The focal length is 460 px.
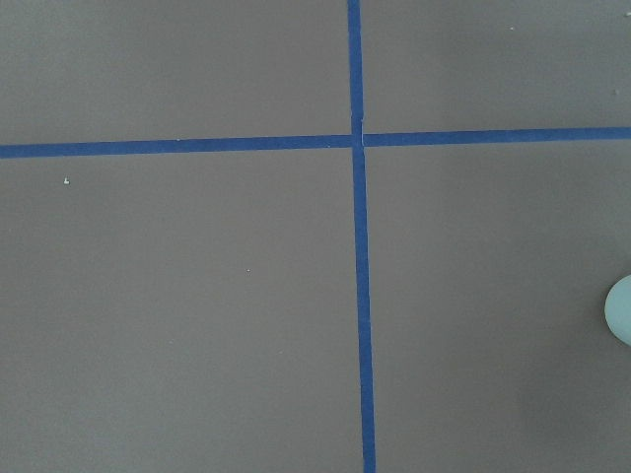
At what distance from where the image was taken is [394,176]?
0.361 m

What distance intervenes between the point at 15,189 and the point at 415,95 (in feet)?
1.055

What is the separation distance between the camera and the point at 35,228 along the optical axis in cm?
35.6

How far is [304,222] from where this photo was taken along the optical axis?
0.360 m

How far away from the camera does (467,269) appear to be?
0.363 m

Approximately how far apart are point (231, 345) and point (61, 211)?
0.169m

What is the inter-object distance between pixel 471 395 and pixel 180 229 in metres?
0.266

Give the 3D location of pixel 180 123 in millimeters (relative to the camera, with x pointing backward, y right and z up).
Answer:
(-357, -105, 90)

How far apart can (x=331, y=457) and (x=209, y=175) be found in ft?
0.799

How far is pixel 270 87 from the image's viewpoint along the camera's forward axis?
0.358 meters

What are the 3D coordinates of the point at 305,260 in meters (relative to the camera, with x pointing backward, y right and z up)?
(-0.360, -0.008, -0.017)

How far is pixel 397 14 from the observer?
358 mm

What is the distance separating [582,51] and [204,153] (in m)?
0.308

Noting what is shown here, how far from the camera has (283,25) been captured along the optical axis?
357 millimetres

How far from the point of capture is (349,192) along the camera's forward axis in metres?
0.360

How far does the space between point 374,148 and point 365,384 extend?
18.8cm

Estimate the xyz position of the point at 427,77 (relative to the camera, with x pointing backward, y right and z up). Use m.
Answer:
(-0.360, 0.088, 0.127)

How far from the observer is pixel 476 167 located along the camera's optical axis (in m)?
0.362
